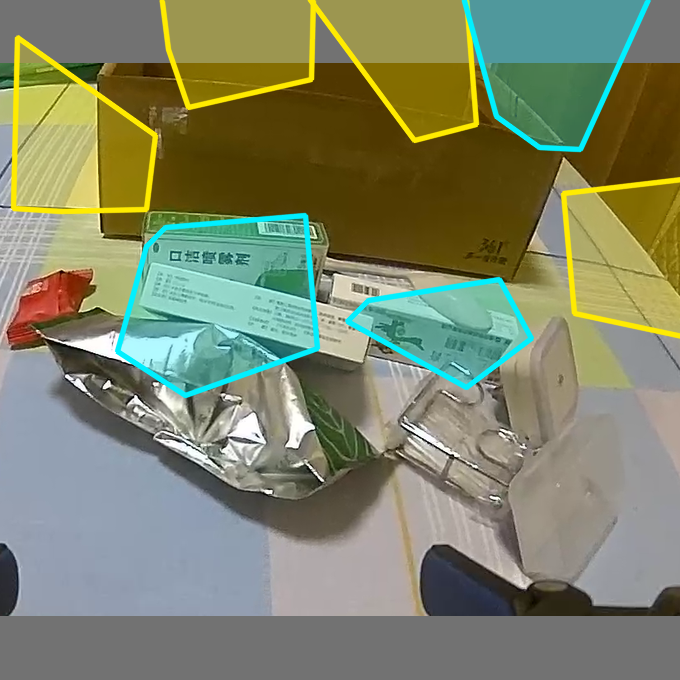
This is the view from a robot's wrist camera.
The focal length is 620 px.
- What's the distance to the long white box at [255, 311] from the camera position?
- About 0.320 metres.
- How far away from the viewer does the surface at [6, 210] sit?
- About 0.425 metres.
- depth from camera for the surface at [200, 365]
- About 0.300 metres.
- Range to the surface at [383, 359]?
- About 0.386 metres.
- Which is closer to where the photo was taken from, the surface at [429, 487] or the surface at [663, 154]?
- The surface at [429, 487].
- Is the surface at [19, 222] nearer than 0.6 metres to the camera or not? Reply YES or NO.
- YES.
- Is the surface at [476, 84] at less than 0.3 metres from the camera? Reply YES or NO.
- NO.
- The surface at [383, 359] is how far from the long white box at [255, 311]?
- About 0.101 metres.
